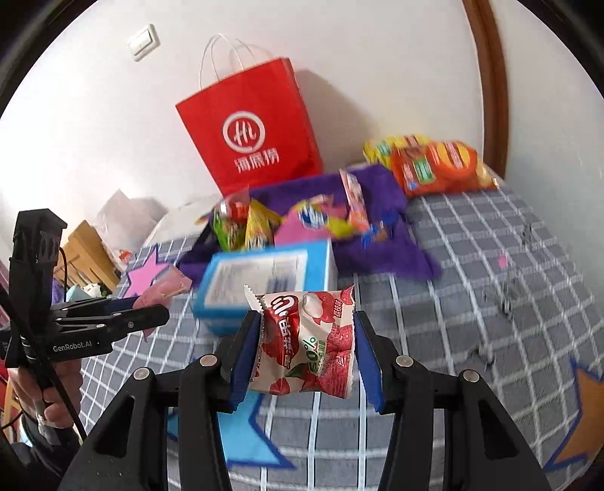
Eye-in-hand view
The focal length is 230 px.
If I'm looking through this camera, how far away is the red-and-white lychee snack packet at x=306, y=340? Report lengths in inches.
Somewhere near 4.1 in.
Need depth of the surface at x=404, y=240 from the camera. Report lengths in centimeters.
About 24.8 cm.
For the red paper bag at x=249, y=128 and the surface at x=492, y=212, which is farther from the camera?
The red paper bag at x=249, y=128, I'd say.
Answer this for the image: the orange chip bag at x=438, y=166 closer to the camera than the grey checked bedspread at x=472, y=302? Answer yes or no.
no
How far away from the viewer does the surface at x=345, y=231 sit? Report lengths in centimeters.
It's about 29.9 cm away.
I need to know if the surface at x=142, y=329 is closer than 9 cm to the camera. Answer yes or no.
no
